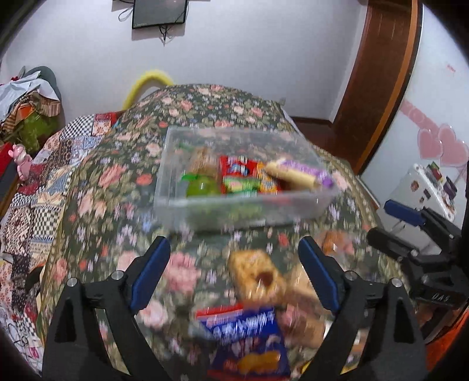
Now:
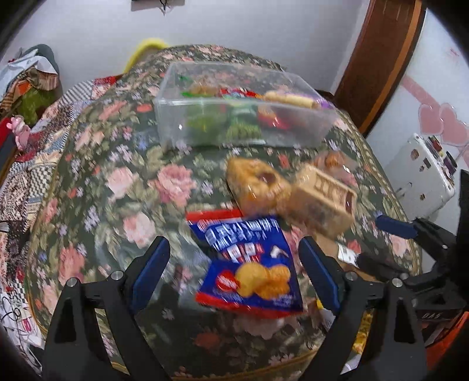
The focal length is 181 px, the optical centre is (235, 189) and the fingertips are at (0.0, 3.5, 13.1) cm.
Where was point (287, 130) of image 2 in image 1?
[287, 205]
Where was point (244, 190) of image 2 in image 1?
[244, 293]
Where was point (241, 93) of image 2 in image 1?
[242, 166]
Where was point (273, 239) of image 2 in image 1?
[268, 330]
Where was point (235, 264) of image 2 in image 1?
[237, 357]
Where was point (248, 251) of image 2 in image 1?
[247, 344]
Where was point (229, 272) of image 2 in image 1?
[233, 360]
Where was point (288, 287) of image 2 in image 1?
[279, 363]
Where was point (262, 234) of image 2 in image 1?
[258, 330]
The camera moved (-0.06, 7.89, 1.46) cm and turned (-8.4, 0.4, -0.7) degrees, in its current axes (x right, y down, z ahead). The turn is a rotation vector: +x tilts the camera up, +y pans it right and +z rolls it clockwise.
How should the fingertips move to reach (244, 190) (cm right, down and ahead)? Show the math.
Same point in image 1: (244, 293)
Lens distortion: too large to triangulate
Depth by eye: about 15.7 cm
Right of the camera = (x - centre x) * depth / focal length = (244 - 235) * 15.7 / 181 = 0.8 cm
Down from the camera = (y - centre y) * depth / focal length = (190 - 189) * 15.7 / 181 = 0.1 cm
From the fingertips = (right, down, depth) - fingertips = (0.8, 0.1, 15.7) - (0.0, 3.5, 13.1) = (0.8, -3.4, 2.6) cm
Between the fingers? no
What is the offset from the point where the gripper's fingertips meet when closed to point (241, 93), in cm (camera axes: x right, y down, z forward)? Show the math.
Same point in image 1: (242, 166)
Lens distortion: too large to triangulate
Depth by eye: about 27.0 cm
Right of the camera: about 1.1 cm
Down from the camera: about -15.8 cm
From the fingertips = (right, down, depth) - fingertips = (1.1, -15.8, 27.0) - (0.0, 3.5, 13.1) = (1.1, -19.3, 13.9) cm
Between the fingers? no
